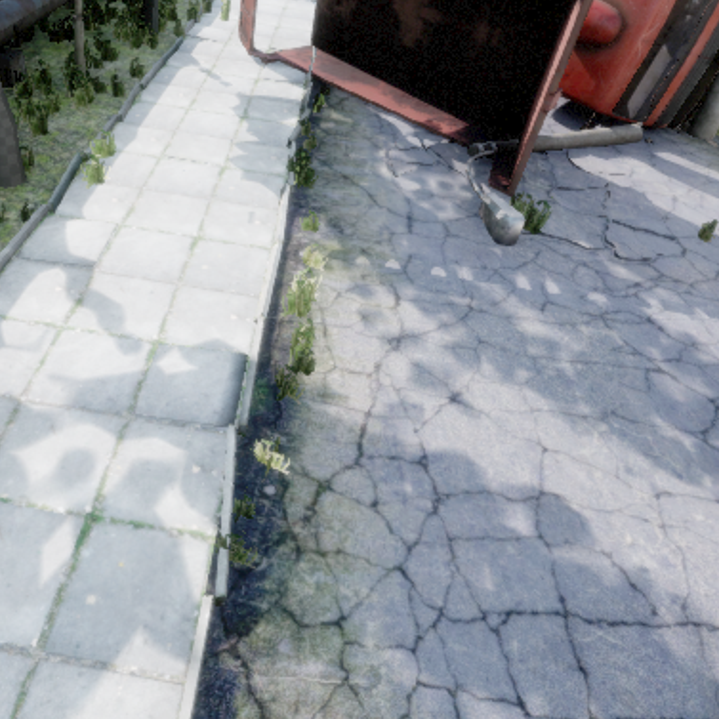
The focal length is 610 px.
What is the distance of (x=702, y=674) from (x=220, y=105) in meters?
10.1

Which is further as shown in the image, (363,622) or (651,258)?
(651,258)

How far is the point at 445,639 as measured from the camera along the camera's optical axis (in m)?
4.80

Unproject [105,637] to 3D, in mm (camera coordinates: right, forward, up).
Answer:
(-1737, 4197, -1864)

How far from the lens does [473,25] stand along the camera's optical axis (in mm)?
11156

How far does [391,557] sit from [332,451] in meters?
1.04

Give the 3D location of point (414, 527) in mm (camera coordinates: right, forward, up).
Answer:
(407, 5372, -1339)

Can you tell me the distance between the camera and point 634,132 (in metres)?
12.3

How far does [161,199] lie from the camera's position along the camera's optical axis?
26.4 feet

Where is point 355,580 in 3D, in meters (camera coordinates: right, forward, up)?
(-0.07, 4.93, -1.64)

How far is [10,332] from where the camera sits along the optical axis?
5.80m

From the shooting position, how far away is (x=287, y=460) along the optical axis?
5.52 m

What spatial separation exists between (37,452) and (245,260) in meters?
3.45

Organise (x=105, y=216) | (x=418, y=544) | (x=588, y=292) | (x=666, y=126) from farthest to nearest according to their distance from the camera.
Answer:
(x=666, y=126), (x=588, y=292), (x=105, y=216), (x=418, y=544)

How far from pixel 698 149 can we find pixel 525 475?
33.4 ft

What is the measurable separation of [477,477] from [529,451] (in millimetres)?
678

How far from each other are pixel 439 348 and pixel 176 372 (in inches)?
115

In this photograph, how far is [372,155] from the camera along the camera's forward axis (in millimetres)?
10205

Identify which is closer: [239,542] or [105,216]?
[239,542]

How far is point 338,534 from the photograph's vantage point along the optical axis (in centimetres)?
515

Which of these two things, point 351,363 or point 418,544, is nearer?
point 418,544

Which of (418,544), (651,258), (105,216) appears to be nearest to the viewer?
(418,544)

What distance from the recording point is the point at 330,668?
446 cm
